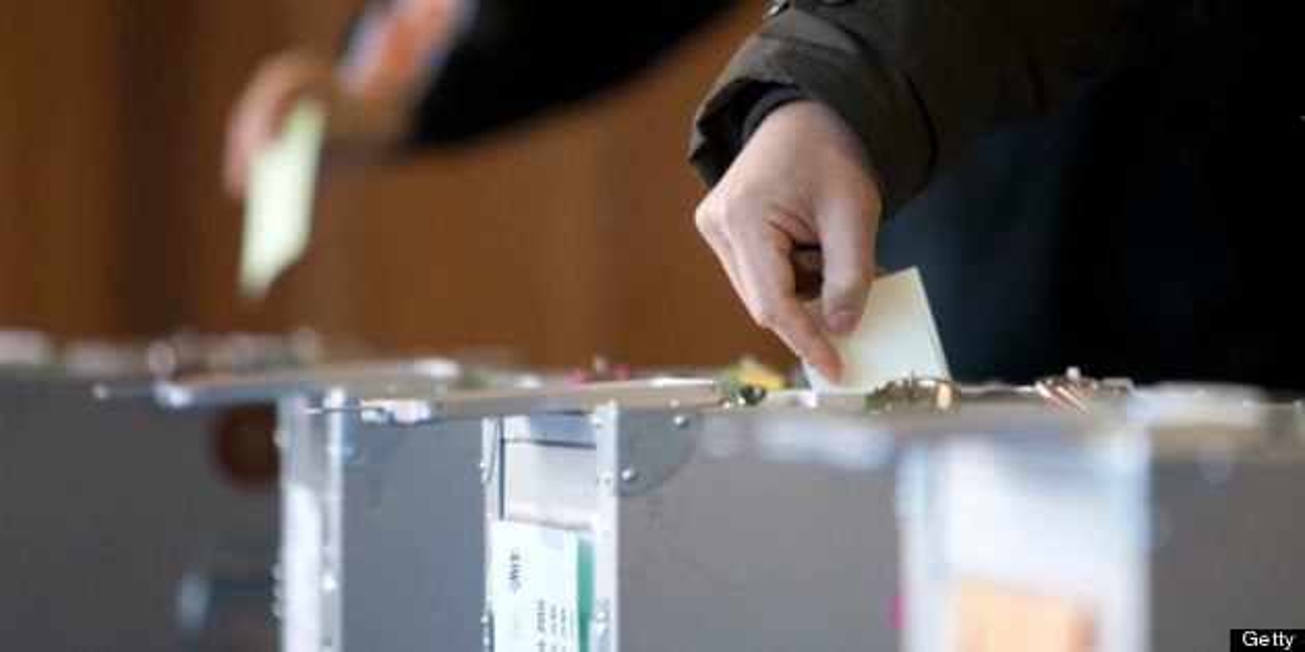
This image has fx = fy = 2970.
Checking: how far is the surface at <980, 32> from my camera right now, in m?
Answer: Around 1.1 metres.
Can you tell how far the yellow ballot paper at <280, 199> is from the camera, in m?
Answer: Around 1.6 metres.
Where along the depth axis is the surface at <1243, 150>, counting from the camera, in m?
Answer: Around 1.3 metres.
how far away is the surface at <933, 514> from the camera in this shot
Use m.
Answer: Around 0.8 metres.
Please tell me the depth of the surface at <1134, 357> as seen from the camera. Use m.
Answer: Around 1.4 metres.
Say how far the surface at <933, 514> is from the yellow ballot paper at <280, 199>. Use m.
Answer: Around 0.9 metres.
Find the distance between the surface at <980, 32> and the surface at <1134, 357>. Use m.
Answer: Around 0.3 metres.
